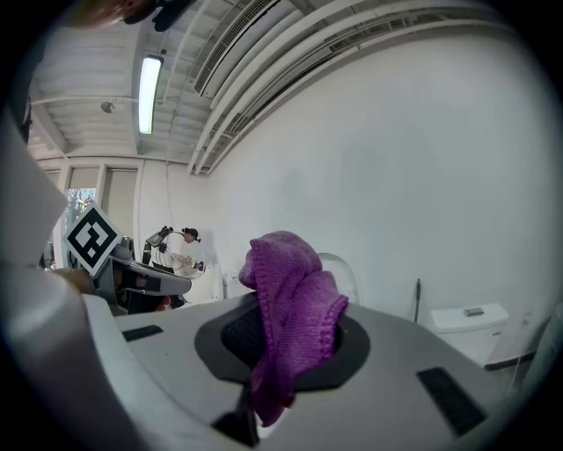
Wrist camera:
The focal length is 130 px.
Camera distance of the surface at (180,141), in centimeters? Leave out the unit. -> 191.9
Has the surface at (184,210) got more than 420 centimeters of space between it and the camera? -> No
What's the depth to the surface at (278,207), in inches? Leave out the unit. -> 50.0
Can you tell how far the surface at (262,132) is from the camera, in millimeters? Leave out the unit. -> 1426
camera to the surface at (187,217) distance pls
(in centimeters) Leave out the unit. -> 251.8
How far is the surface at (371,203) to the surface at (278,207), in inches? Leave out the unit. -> 31.7
